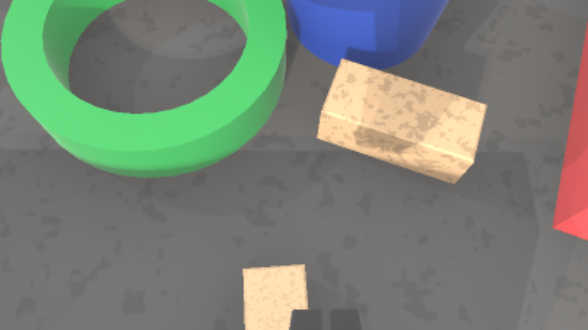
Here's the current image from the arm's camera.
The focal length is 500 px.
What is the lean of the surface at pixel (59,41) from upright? 0°
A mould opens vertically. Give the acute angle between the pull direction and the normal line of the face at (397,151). 90°
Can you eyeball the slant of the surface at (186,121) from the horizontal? 0°
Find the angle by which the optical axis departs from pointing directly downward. 23°
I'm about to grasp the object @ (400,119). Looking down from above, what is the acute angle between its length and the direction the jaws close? 19°
